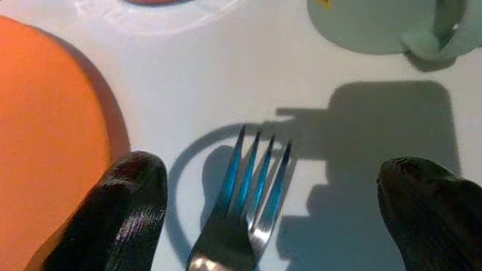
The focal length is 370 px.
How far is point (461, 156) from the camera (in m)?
0.149
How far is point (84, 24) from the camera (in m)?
0.239
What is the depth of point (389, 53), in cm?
17.4
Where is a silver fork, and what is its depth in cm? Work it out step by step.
Location: (230, 245)
Edge pixels: (194, 244), (254, 269)
Apparent span = √((254 − 194)² + (269 − 244)²) = 65 px
Actual span ≈ 2.5 cm
Distance = focal length × actual span ÷ apparent span = 370 × 2.5 ÷ 65 = 14.2 cm
